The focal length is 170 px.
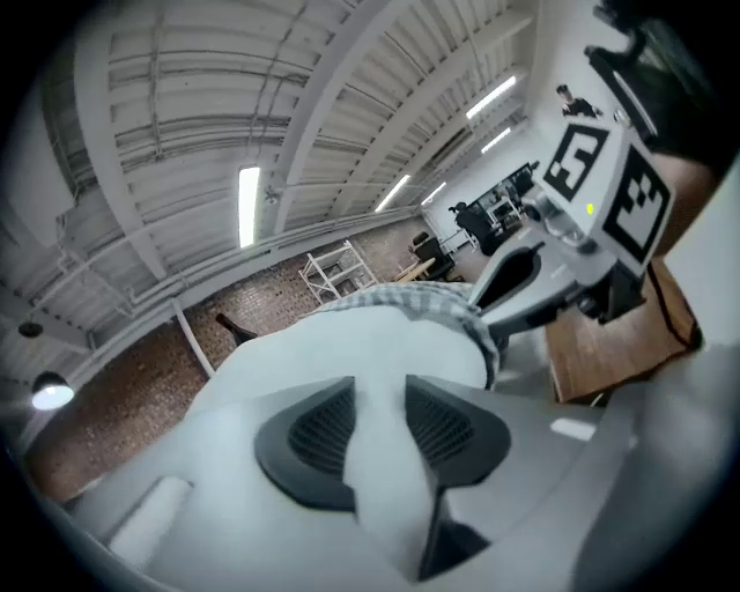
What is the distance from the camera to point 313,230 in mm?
3388

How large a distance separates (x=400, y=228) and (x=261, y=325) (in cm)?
488.1

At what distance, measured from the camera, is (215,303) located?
2.178 m

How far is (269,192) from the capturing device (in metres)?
1.710

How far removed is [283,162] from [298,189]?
40.6cm

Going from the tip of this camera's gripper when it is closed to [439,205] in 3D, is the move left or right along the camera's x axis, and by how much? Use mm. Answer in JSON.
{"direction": "right", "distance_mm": 1986}

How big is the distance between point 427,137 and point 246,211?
4.083 m

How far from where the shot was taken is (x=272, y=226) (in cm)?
253.7

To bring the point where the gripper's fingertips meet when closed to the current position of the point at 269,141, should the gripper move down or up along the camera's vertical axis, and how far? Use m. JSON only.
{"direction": "up", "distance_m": 1.793}

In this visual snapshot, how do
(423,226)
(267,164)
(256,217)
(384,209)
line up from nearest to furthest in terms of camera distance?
(267,164), (256,217), (384,209), (423,226)

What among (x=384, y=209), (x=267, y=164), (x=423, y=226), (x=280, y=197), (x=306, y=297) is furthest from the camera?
(x=423, y=226)

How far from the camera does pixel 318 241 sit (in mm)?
3726

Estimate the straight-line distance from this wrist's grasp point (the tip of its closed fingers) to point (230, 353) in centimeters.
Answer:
304.8

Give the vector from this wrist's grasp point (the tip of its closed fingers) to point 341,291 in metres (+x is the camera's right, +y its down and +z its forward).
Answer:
(-0.718, -0.057, 3.426)

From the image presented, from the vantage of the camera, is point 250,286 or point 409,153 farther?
point 409,153

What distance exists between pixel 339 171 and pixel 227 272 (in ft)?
8.650

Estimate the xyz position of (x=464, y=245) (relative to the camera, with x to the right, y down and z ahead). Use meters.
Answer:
(2.718, -1.442, 5.027)

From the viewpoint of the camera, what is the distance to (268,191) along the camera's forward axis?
171.8 cm

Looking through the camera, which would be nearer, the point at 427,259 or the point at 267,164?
the point at 267,164

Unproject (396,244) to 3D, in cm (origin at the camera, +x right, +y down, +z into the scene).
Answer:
(59.3, -144.8, 520.8)

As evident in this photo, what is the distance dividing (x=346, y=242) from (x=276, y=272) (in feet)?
4.727

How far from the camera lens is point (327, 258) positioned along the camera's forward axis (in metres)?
3.140

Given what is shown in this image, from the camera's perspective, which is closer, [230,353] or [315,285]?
[230,353]

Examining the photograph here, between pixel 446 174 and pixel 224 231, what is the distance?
586.2 cm

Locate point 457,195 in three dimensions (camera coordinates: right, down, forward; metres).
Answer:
(2.488, -2.970, 4.746)

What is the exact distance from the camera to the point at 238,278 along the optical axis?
98.99 inches

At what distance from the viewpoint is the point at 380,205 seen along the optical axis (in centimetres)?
395.2
